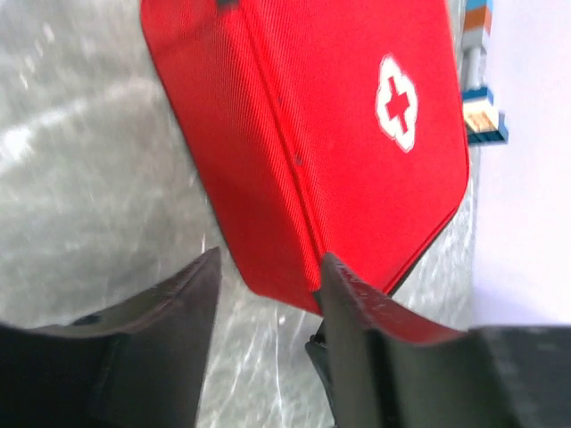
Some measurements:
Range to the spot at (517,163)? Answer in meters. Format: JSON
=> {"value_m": 0.651}
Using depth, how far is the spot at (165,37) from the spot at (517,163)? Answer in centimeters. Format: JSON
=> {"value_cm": 68.0}
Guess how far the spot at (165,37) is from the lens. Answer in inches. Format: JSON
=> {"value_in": 7.8}
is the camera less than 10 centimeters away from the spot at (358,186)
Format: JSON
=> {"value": false}
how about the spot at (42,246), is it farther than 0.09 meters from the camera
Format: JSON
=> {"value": true}
